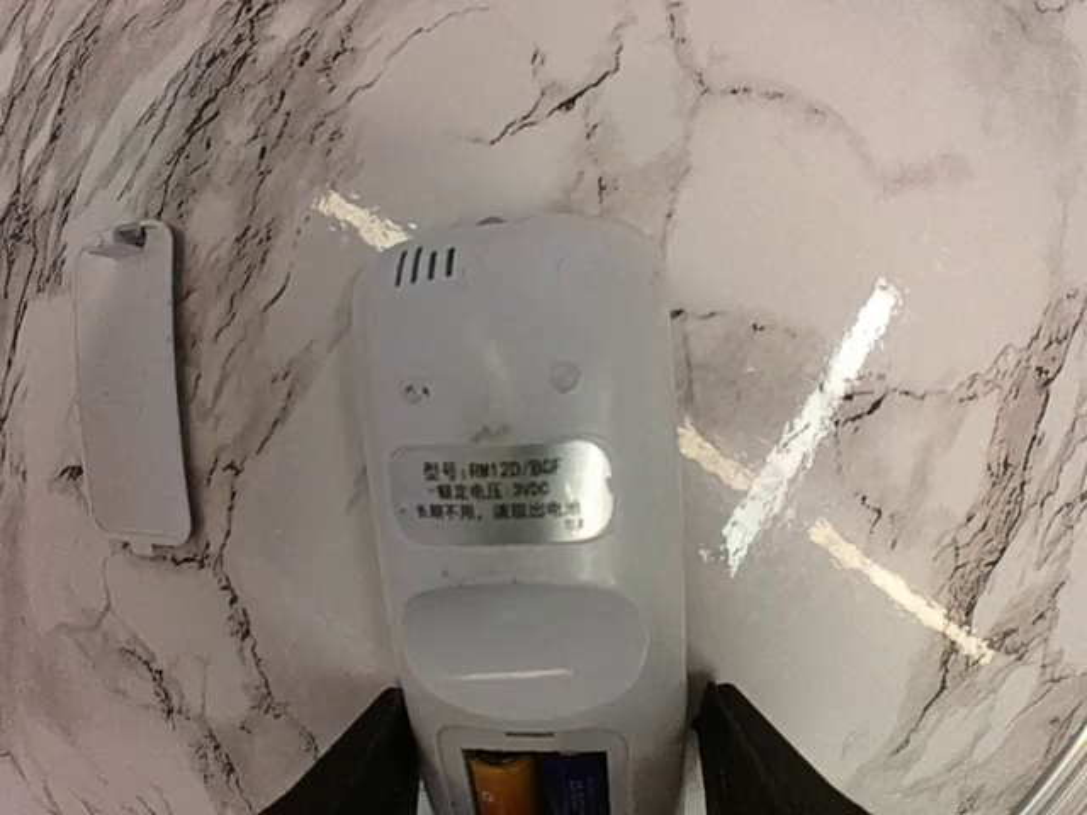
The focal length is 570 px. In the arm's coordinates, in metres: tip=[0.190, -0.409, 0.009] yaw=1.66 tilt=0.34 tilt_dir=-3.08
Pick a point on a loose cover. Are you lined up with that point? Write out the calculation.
Loose cover: at (133, 387)
Going straight down, the gripper lands at: (560, 716)
Error right in the picture ≈ -0.081 m
Error up in the picture ≈ 0.060 m
Picture right, in the arm's axes = (cos(yaw), sin(yaw)) = (cos(1.66), sin(1.66)) = (-0.089, 0.996)
Picture up, in the arm's axes = (-sin(yaw), cos(yaw)) = (-0.996, -0.089)
Move = error right * picture right + error up * picture up = -0.081 * (-0.089, 0.996) + 0.060 * (-0.996, -0.089) = (-0.053, -0.086) m
New position = tip + move = (0.190, -0.409) + (-0.053, -0.086) = (0.137, -0.495) m
Distance to move = sqrt((-0.053)^2 + (-0.086)^2) = 0.101 m
Lined up (within 0.02 m)? 0.101 >= 0.02, so no
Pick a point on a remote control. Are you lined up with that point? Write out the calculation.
Remote control: at (518, 510)
Going straight down, the gripper lands at: (560, 716)
Error right in the picture ≈ -0.005 m
Error up in the picture ≈ 0.045 m
Picture right, in the arm's axes = (cos(yaw), sin(yaw)) = (cos(1.66), sin(1.66)) = (-0.089, 0.996)
Picture up, in the arm's axes = (-sin(yaw), cos(yaw)) = (-0.996, -0.089)
Move = error right * picture right + error up * picture up = -0.005 * (-0.089, 0.996) + 0.045 * (-0.996, -0.089) = (-0.044, -0.009) m
New position = tip + move = (0.190, -0.409) + (-0.044, -0.009) = (0.146, -0.418) m
Distance to move = sqrt((-0.044)^2 + (-0.009)^2) = 0.045 m
Lined up (within 0.02 m)? 0.045 >= 0.02, so no
